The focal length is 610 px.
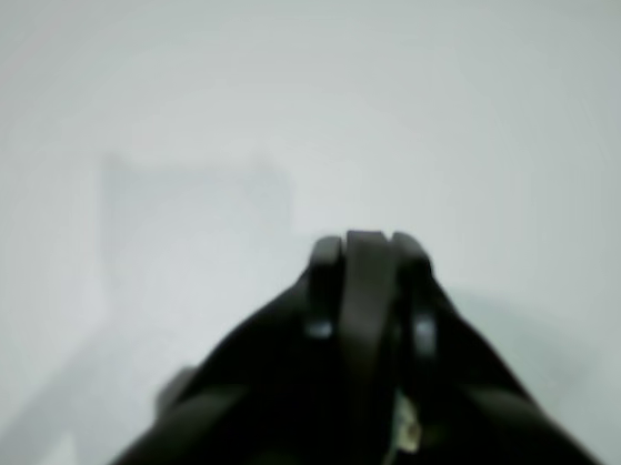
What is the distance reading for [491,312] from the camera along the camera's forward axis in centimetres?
12.4

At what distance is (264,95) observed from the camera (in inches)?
5.13

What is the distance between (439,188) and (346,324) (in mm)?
50

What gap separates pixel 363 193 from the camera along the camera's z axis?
12.8 centimetres

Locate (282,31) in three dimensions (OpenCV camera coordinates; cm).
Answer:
(-0.5, -4.2, 13.3)

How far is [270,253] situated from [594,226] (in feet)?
0.232

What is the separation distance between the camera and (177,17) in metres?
0.132

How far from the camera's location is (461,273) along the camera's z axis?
0.125 meters

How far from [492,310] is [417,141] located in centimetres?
3.9

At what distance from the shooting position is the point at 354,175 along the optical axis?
128 millimetres

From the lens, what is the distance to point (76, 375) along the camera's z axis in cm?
11.9

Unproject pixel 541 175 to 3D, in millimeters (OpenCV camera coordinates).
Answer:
(51, -12, 130)

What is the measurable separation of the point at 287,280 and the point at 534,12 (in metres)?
0.081

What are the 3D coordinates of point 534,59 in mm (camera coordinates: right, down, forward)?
(50, -38, 134)

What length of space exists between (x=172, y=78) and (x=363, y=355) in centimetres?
7.4

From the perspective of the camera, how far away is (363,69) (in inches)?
5.21

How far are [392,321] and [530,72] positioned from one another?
7.4cm

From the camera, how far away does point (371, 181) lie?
0.128 metres
